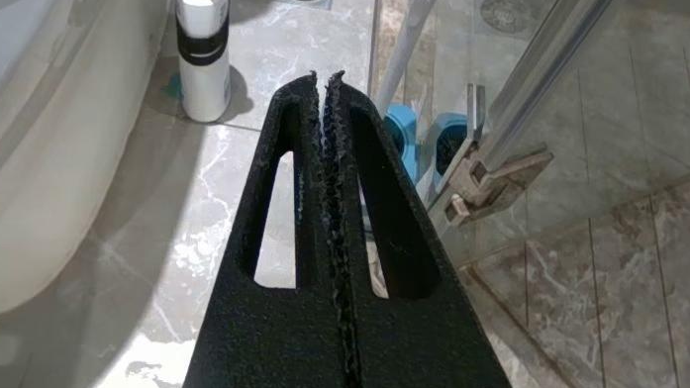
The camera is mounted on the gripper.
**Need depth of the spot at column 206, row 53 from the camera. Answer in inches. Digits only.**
27.7

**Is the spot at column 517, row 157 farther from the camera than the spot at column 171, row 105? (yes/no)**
No.

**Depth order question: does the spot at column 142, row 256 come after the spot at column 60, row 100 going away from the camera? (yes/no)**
Yes.

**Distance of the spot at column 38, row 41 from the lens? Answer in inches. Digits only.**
15.7

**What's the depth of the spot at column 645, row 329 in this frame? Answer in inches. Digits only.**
31.3

